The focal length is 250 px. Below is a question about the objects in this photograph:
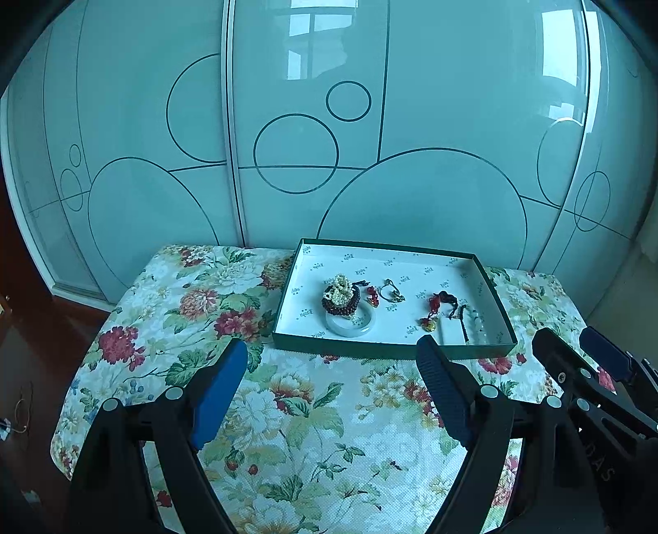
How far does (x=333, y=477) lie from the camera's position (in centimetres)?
18.9

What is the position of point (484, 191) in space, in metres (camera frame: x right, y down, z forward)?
(0.298, -0.164, 0.411)

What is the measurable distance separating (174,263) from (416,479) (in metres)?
0.526

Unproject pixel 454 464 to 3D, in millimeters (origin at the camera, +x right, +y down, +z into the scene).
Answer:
(132, 204, 190)

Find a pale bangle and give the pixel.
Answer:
[351,325]

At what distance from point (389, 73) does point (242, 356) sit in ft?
1.396

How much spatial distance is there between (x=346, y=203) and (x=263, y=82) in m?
0.272

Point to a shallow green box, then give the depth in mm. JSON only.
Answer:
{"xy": [391, 350], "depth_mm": 286}

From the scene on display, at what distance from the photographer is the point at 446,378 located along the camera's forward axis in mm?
83

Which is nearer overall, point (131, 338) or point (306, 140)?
point (131, 338)

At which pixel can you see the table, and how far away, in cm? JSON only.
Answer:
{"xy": [288, 431], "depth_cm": 22.6}

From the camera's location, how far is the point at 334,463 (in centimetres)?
20.2

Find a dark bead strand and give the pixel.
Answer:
(462,321)

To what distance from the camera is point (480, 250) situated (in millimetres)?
494

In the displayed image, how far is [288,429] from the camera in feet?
0.748

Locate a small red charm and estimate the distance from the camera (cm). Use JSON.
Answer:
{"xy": [373, 297], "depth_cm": 37.0}

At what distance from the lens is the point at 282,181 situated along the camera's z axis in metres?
0.434

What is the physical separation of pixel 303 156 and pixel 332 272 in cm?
21.0

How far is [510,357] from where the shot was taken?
0.296 metres

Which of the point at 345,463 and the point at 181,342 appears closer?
the point at 345,463

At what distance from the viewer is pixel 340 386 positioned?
0.273 meters
